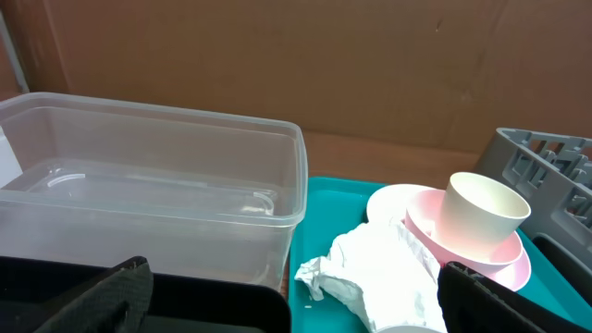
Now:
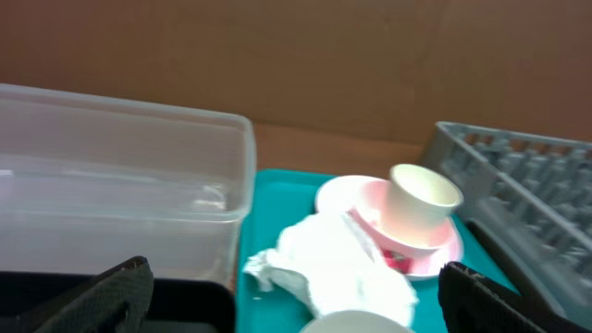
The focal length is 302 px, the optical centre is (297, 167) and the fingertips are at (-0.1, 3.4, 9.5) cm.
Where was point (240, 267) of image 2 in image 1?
[292, 274]
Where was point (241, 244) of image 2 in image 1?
[291, 252]
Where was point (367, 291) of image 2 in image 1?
[425, 306]
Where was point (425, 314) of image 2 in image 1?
out of view
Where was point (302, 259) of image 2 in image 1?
[355, 268]
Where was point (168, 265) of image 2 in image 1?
[220, 268]
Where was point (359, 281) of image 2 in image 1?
[417, 294]
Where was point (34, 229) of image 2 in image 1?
[103, 227]
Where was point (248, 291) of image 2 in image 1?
[300, 299]
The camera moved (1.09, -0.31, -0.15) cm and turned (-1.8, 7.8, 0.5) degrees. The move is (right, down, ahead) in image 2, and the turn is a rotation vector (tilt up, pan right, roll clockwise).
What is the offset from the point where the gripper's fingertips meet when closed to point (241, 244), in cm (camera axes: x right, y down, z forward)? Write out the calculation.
Match in image 1: (291, 252)
Lens distortion: small
With the camera's turn undone = (291, 252) rotated by (1.8, -7.8, -0.5) degrees = (250, 243)
Disparity in x = 250 - 241 = 9 px, too small to triangulate
Estimated depth ~ 31.5 cm
Right of the camera = (x - centre x) * depth / focal length = (241 - 297) * 31.5 / 302 = -5.8 cm
Down from the camera = (y - centre y) * depth / focal length = (244 - 167) * 31.5 / 302 = 8.0 cm
Offset = (right, down, depth) - fingertips = (-5.8, 8.0, 31.5) - (-0.1, 3.4, 9.5) = (-5.7, 4.6, 22.0) cm
Would the fingertips close on that exact spot? no
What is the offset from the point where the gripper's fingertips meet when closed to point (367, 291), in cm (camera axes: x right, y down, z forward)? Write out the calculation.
Match in image 1: (425, 306)
Lens distortion: small, but the point shifts too little to triangulate reliably
Estimated depth ~ 26.1 cm
Right of the camera = (x - centre x) * depth / focal length = (367 - 297) * 26.1 / 302 = 6.0 cm
Down from the camera = (y - centre y) * depth / focal length = (291 - 167) * 26.1 / 302 = 10.7 cm
Offset = (right, down, depth) - fingertips = (6.0, 10.7, 26.1) - (-0.1, 3.4, 9.5) = (6.1, 7.3, 16.6) cm
Would the fingertips close on that exact spot? no
